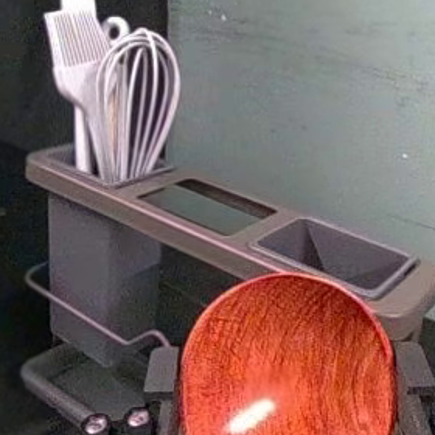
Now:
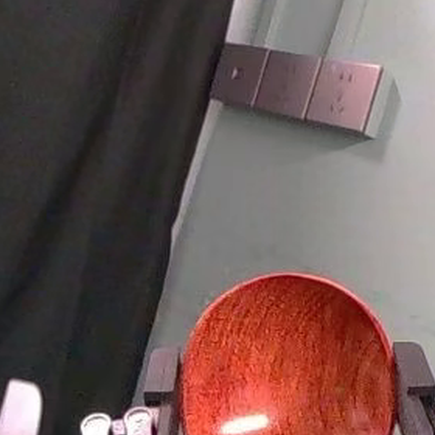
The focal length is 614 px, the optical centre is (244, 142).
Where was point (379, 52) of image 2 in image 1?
out of view
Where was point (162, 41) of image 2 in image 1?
out of view
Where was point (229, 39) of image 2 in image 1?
out of view
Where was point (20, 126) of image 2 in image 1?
out of view
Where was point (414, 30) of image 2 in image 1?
out of view
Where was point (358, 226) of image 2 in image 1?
out of view
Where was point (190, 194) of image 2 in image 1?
out of view
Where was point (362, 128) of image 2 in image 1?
out of view
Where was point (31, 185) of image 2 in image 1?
out of view
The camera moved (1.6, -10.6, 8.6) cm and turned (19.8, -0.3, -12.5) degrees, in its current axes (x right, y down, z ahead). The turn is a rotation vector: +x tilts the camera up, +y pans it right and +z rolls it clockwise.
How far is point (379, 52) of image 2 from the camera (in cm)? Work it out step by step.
In image 1: out of view, so can't triangulate
Depth ≈ 79.7 cm
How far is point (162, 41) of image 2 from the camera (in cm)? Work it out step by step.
In image 1: out of view, so can't triangulate
Depth ≈ 87.0 cm
